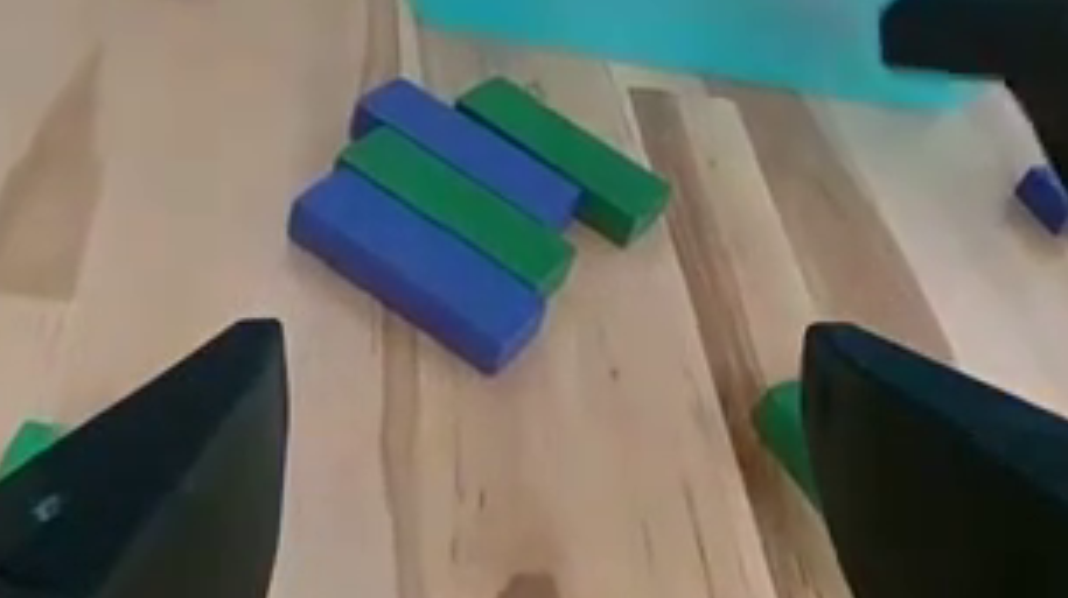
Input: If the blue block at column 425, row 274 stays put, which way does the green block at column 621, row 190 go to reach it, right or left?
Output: Left.
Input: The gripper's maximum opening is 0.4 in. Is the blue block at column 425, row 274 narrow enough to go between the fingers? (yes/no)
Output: No.
